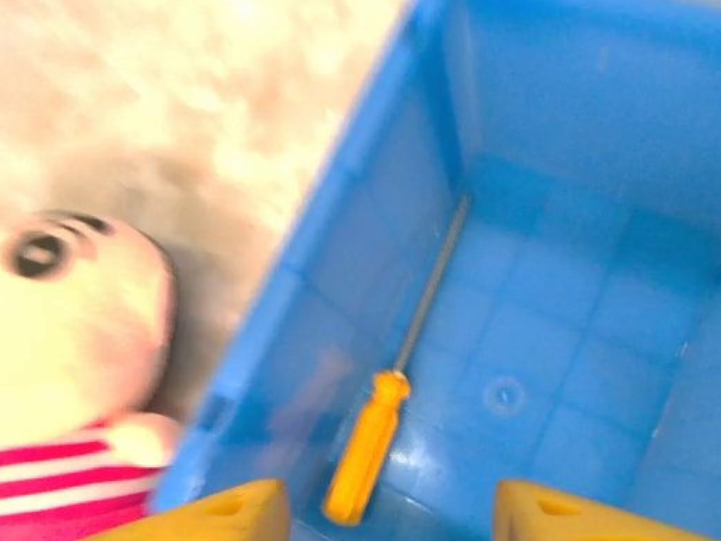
Can you see a blue bin? Answer yes or no.
Yes
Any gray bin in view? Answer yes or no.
No
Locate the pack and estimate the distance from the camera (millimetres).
Pack not found
